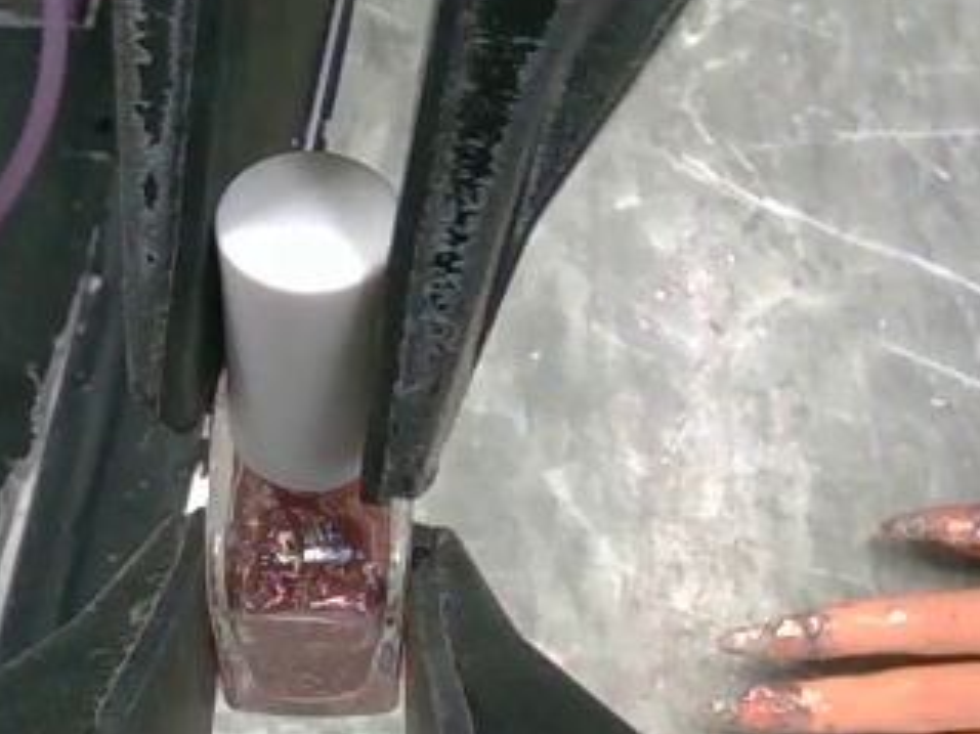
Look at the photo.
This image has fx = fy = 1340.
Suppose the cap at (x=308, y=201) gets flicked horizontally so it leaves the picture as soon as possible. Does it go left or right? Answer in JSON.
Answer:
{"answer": "left"}
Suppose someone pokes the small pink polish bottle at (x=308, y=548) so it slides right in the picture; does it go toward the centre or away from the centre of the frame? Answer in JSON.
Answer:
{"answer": "toward the centre"}
